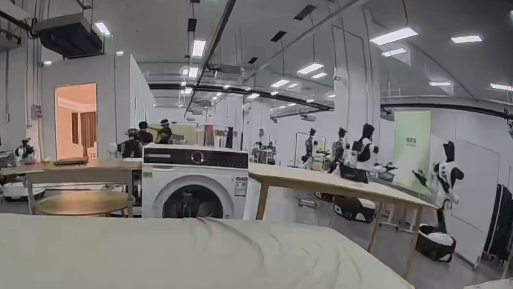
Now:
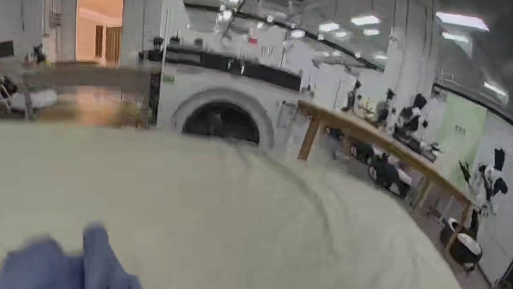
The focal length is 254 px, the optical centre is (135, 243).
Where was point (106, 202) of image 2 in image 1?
[128, 267]
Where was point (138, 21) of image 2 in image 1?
[110, 109]
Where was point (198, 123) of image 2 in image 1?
[175, 201]
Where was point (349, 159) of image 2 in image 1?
[315, 202]
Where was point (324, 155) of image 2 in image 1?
[291, 204]
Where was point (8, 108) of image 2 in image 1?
[0, 196]
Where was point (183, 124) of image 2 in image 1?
[163, 206]
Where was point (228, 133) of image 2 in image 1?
[198, 207]
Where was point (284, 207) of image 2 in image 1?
[233, 255]
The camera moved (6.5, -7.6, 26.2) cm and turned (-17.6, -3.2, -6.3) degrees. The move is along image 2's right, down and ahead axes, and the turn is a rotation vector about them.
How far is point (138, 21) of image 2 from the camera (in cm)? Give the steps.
In image 1: (110, 109)
Lens distortion: too large to triangulate
Depth ≈ 412.3 cm
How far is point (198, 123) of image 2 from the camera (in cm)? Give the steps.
In image 1: (175, 201)
Lens distortion: too large to triangulate
Depth ≈ 100.9 cm
